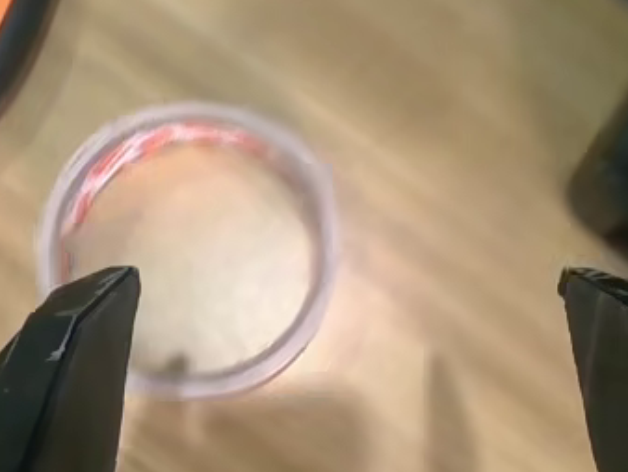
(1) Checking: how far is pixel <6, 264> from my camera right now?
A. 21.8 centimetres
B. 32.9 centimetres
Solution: A
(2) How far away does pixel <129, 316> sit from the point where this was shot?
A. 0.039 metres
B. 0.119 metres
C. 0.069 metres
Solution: B
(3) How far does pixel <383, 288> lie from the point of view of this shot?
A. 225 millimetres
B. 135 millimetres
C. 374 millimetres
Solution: A
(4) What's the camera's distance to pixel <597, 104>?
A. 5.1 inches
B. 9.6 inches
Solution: B
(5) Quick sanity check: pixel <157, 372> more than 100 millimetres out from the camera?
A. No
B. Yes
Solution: B
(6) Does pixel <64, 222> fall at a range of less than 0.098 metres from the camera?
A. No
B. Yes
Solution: A
